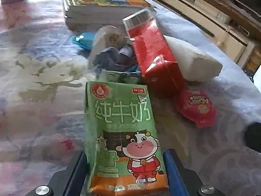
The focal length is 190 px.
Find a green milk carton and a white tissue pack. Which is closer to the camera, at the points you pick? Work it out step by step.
Green milk carton: at (122, 141), depth ≈ 11.4 cm
White tissue pack: at (193, 59), depth ≈ 18.3 cm
Depths: 11.4 < 18.3
Closer to the camera: green milk carton
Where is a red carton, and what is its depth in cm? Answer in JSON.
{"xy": [156, 59], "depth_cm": 16.7}
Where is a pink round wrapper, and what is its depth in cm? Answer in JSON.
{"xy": [196, 105], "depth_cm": 17.6}
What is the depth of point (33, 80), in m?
0.187
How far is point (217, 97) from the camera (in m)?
0.214
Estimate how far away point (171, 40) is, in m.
0.207
